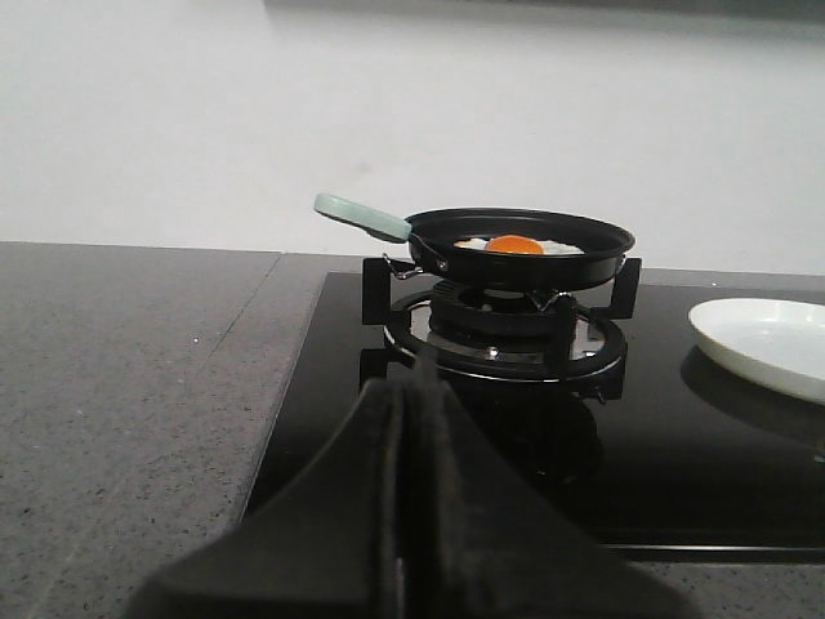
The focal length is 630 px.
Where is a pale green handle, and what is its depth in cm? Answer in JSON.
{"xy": [384, 226], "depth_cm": 38.2}
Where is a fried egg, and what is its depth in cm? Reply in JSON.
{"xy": [511, 241], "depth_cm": 45.1}
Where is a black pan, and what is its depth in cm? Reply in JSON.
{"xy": [440, 225], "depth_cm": 50.7}
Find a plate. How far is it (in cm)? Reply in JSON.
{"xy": [768, 341], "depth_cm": 50.0}
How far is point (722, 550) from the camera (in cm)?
26.5
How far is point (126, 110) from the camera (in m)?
0.689
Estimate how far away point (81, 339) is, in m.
0.456
